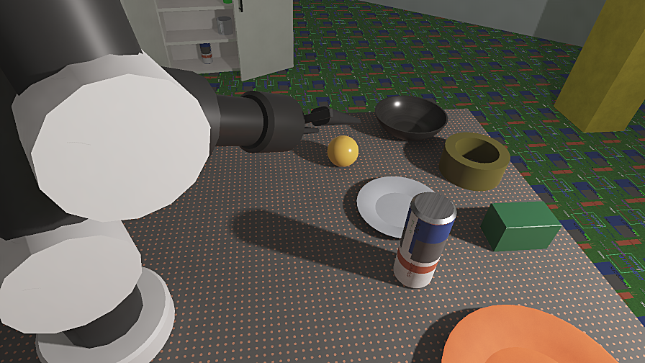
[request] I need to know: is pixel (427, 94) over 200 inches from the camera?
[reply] no
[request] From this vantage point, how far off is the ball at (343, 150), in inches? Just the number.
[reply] 26.0
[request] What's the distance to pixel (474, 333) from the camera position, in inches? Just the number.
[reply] 17.8
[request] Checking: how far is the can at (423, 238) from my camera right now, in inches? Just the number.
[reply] 17.4
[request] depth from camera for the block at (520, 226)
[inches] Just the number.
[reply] 20.9
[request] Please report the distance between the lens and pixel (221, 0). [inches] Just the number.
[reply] 87.4
